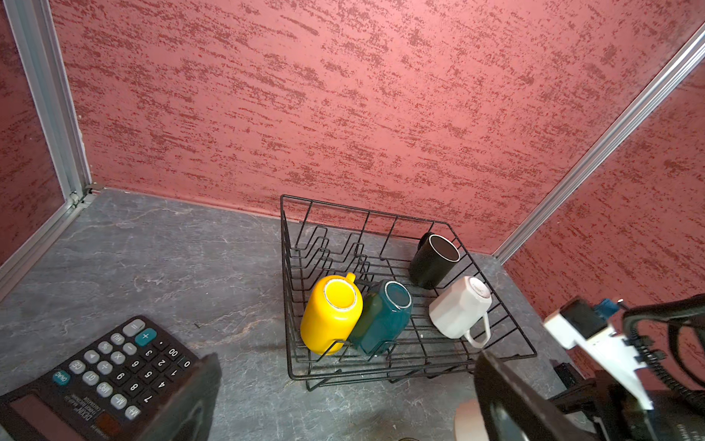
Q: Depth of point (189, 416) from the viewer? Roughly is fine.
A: Around 8 centimeters.
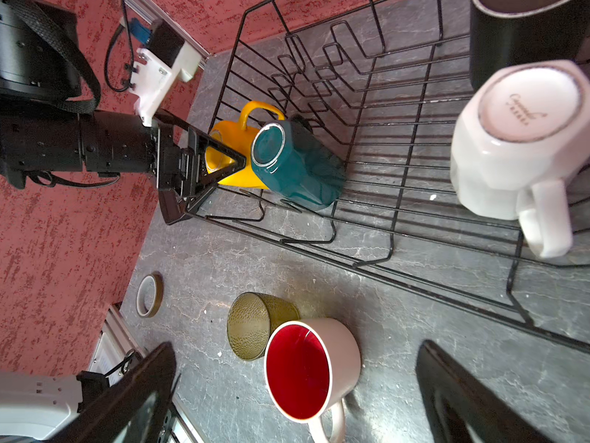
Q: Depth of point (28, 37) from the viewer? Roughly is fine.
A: Around 17 centimeters.
